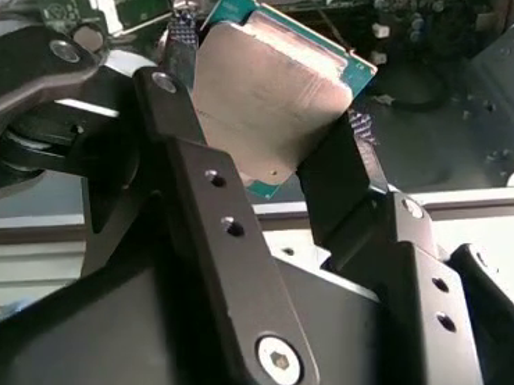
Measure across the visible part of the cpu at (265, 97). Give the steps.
True size ≈ 3.9 cm
Opposite edges: (196, 52), (323, 134)
Apparent size = √((323 − 196)² + (134 − 52)²) = 151 px
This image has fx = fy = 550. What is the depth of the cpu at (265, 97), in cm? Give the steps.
Depth = focal length × true size ÷ apparent size = 550 × 3.9 ÷ 151 = 14.2 cm
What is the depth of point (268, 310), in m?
0.068
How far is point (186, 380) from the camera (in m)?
0.063
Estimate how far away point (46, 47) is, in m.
0.101
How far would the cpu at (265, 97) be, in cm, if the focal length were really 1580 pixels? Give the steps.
Depth = focal length × true size ÷ apparent size = 1580 × 3.9 ÷ 151 = 40.8 cm
